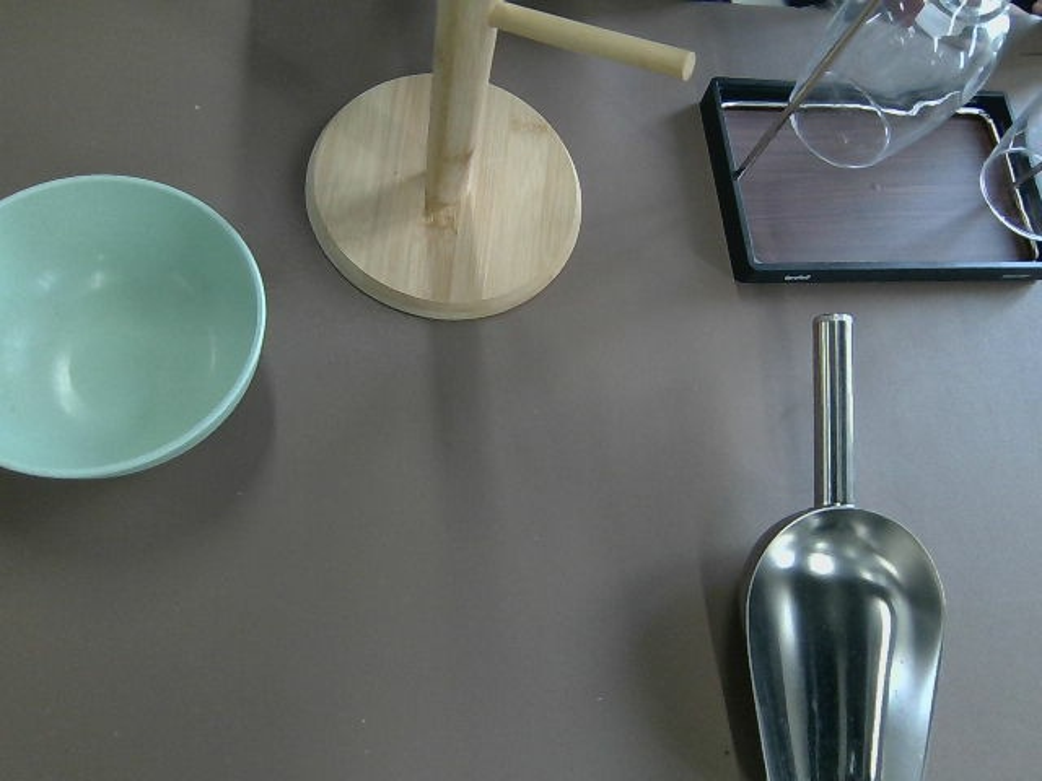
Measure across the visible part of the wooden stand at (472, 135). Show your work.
Actual span ≈ 12.7 cm
Edges: (391, 81), (580, 207)
Span in pixels = √((580 - 391)² + (207 - 81)²) = 227 px
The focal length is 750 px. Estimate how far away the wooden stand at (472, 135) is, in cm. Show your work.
Distance from the camera = focal length × actual span / span in pixels = 750 × 12.7 / 227 = 42.0 cm
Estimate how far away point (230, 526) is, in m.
0.34
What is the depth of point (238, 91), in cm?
41.6
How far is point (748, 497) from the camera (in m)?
0.39
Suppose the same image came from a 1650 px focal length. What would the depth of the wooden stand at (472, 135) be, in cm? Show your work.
Distance from the camera = focal length × actual span / span in pixels = 1650 × 12.7 / 227 = 92.3 cm
